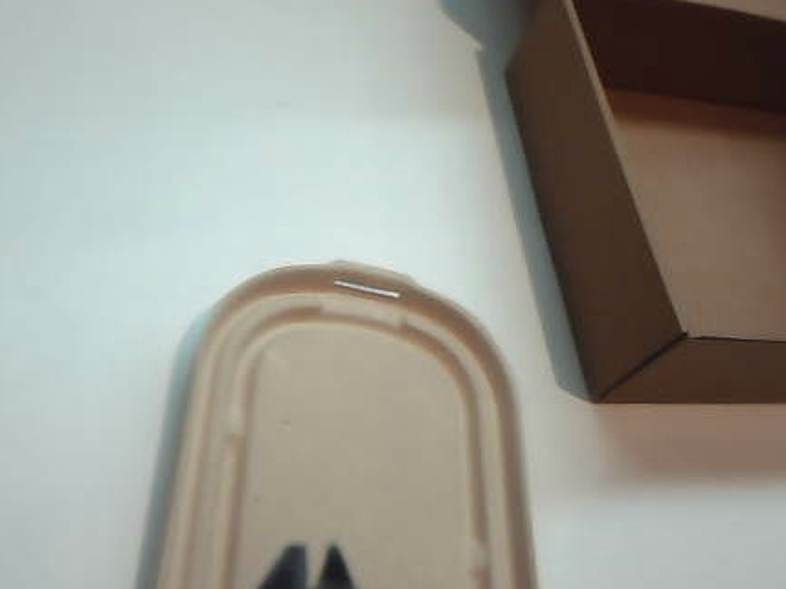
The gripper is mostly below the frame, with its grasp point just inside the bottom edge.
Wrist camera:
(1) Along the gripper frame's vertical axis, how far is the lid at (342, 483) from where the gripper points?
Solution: 13.2 cm down
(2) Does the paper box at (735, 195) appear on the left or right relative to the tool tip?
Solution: right
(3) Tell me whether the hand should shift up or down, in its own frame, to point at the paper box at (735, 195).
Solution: down
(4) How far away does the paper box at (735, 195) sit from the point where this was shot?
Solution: 44.3 cm
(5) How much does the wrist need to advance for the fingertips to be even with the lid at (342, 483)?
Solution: 14.7 cm
